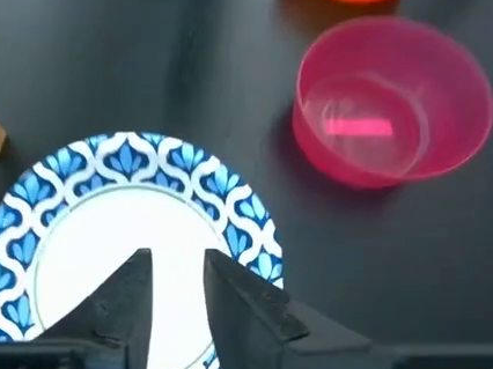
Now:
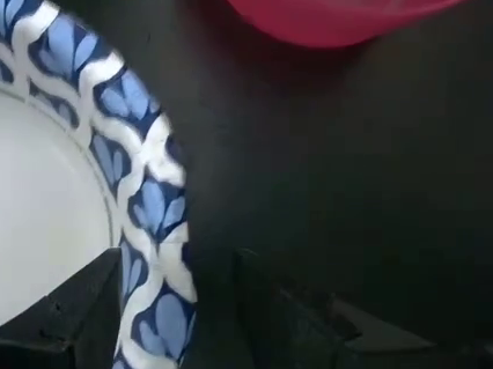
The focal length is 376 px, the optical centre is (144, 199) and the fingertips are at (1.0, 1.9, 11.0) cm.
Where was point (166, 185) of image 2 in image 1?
[272, 256]
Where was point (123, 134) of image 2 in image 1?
[249, 226]
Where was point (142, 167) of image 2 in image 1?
[260, 244]
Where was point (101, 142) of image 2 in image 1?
[232, 230]
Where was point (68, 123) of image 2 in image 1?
[211, 217]
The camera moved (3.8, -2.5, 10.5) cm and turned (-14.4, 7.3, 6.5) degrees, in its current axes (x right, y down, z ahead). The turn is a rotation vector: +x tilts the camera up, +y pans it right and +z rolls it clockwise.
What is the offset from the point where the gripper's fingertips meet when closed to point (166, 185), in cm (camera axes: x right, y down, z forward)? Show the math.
Match in image 1: (272, 256)
Lens distortion: small
With the camera's turn undone = (272, 256) rotated by (14.4, -7.3, -6.5) degrees = (220, 149)
Disparity in x = 220 - 166 = 54 px
Pixels from centre = 220 - 144 = 76 px
Depth = (focal length * move right - pixels from centre * move ahead) / disparity = (376 * 3.8 - 76 * 10.5) / 54 = (1428.8 - 798) / 54 = 630.8 / 54 = 11.7 cm
Right of the camera = (x - centre x) * depth / focal length = (166 - 144) * 11.7 / 376 = 0.7 cm
Down from the camera = (y - centre y) * depth / focal length = (185 - 199) * 11.7 / 376 = -0.4 cm
Offset = (right, down, depth) - fingertips = (0.7, -0.4, 11.7) - (1.0, 1.9, 11.0) = (-0.3, -2.3, 0.7) cm
Between the fingers? no
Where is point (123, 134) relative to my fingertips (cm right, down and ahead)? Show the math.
Match in image 1: (249, 226)
Lens distortion: small
With the camera's turn undone = (249, 226) rotated by (14.4, -7.3, -6.5) degrees = (197, 122)
Disparity in x = 197 - 123 = 74 px
Pixels from centre = 197 - 144 = 53 px
Depth = (focal length * move right - pixels from centre * move ahead) / disparity = (376 * 3.8 - 53 * 10.5) / 74 = (1428.8 - 556.5) / 74 = 872.3 / 74 = 11.8 cm
Right of the camera = (x - centre x) * depth / focal length = (123 - 144) * 11.8 / 376 = -0.7 cm
Down from the camera = (y - centre y) * depth / focal length = (134 - 199) * 11.8 / 376 = -2.0 cm
Offset = (right, down, depth) - fingertips = (-0.7, -2.0, 11.8) - (1.0, 1.9, 11.0) = (-1.7, -3.9, 0.8) cm
Between the fingers? no
